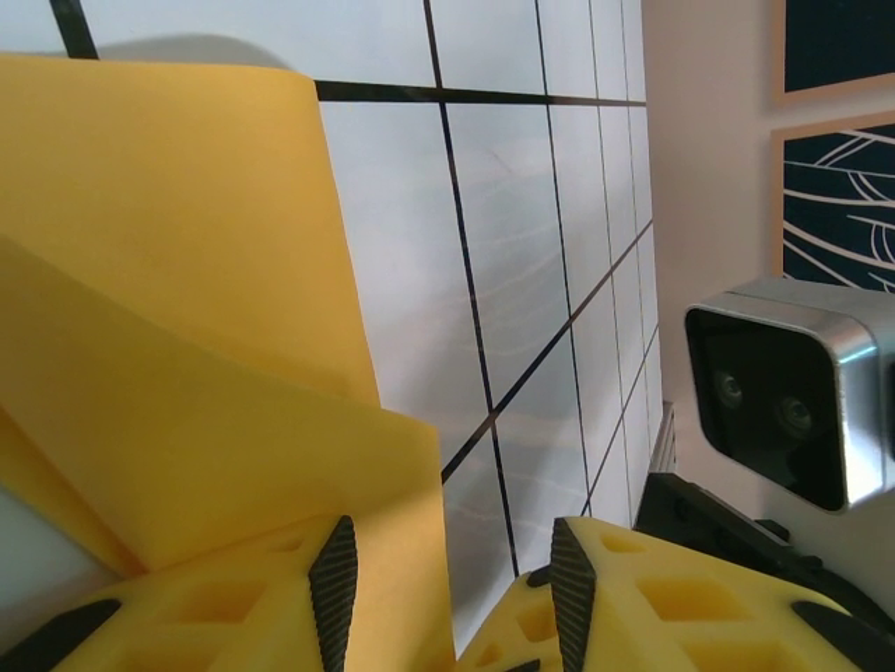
[request] am I lined up on the paper located at x=183, y=280 to within 3cm
(Y/N)
[reply] N.
